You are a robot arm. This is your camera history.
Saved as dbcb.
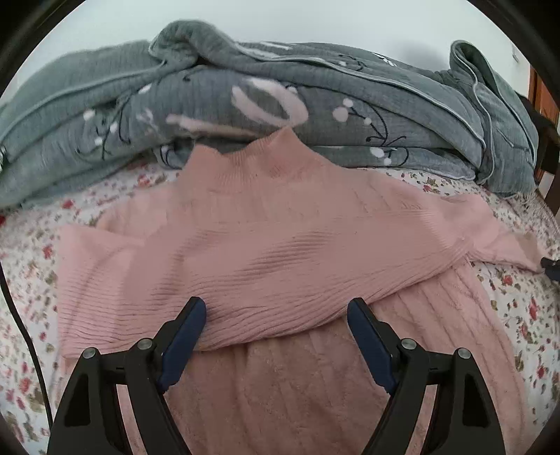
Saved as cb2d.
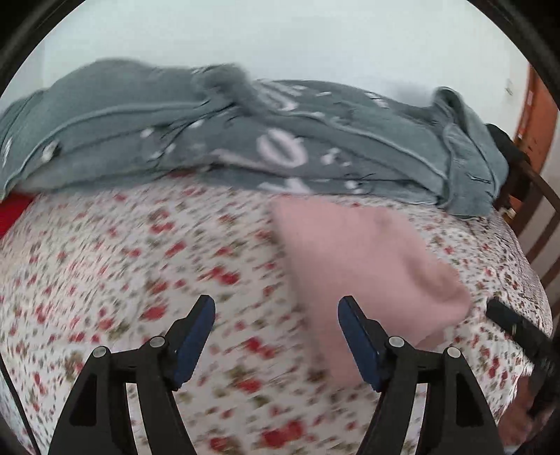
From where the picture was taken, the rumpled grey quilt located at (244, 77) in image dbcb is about 20.8 cm away.
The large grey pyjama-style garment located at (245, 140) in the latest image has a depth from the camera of 34.9 cm.
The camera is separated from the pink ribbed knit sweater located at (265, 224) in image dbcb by 17.3 cm.
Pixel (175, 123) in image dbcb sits 21.2 cm from the camera.
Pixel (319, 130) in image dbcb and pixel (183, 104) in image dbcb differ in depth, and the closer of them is pixel (183, 104) in image dbcb.
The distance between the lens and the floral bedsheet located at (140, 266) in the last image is 25.7 cm.
